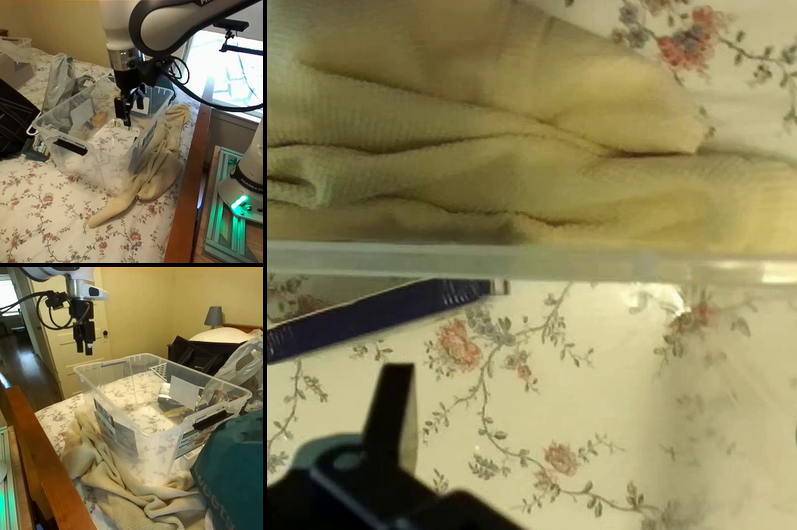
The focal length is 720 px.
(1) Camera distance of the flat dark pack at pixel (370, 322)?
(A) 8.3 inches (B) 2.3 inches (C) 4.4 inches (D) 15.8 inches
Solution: D
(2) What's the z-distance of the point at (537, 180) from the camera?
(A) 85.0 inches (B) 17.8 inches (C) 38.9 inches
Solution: B
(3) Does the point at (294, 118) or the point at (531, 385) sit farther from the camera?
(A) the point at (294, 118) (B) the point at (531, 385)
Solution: B
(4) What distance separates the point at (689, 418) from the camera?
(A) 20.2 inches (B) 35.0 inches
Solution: A
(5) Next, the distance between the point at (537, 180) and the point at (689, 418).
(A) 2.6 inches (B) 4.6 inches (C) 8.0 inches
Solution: C
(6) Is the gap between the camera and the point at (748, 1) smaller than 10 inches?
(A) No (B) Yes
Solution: A
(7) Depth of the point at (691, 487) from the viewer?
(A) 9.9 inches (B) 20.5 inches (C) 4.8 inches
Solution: B
